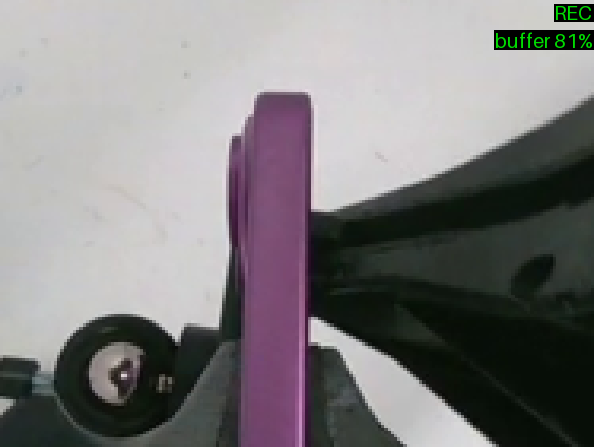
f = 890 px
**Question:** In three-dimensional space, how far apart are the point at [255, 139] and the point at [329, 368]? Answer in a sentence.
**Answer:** The point at [255, 139] and the point at [329, 368] sit about 3.5 cm from each other.

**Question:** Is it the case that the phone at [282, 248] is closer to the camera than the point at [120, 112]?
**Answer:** yes

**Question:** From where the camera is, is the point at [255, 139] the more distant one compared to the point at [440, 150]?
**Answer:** no

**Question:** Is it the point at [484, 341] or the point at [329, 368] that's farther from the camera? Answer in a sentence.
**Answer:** Measured from the camera, the farther of the point at [484, 341] and the point at [329, 368] is the point at [484, 341].

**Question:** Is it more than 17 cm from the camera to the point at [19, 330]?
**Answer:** yes

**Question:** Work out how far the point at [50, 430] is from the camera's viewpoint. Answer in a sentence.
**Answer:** The range from the camera to the point at [50, 430] is 32.8 cm.

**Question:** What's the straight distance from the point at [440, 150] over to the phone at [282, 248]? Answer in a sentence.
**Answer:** The distance separating the point at [440, 150] and the phone at [282, 248] is roughly 33.0 cm.

